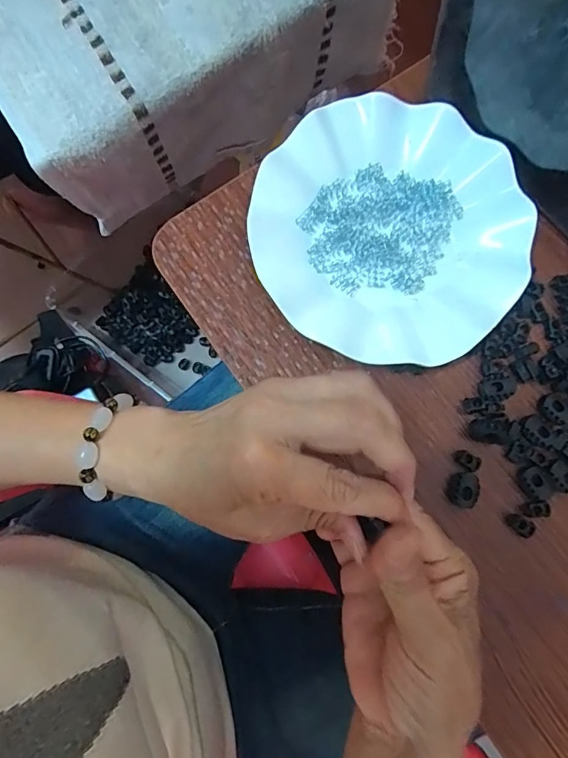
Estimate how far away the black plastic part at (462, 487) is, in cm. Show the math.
Endpoints: (463, 471), (463, 508)
Physical span ~ 2.4 cm
Span in the image = 508 - 471 = 37 px
Focal length ~ 440 px
Depth = focal length * physical span / span in the image = 440 * 2.4 / 37 = 28.5 cm
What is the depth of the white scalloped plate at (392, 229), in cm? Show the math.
Endpoints: (246, 229), (536, 229)
Physical span ~ 20.0 cm
Span in the image = 536 - 246 = 290 px
Depth = focal length * physical span / span in the image = 440 * 20.0 / 290 = 30.3 cm
